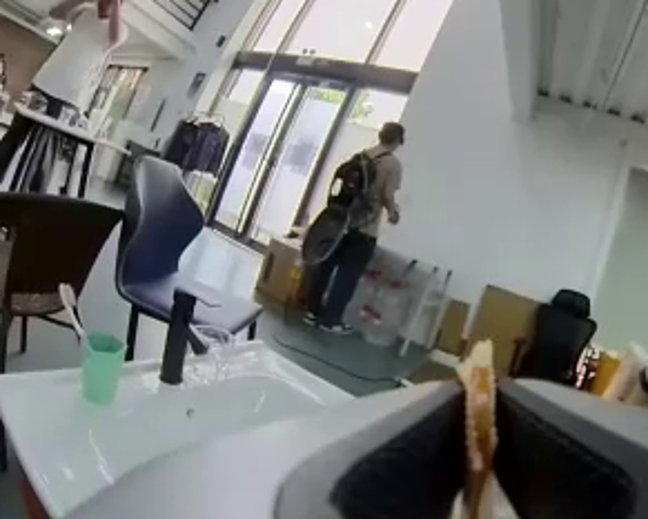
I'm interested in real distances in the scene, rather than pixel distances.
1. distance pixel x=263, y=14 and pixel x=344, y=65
Roughly 2.30 m in a straight line.
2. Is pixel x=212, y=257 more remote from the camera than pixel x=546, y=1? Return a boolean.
True
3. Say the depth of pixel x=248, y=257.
Roughly 4.24 m from the viewpoint.
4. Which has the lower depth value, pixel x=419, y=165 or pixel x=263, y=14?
Pixel x=419, y=165, by the look of it.
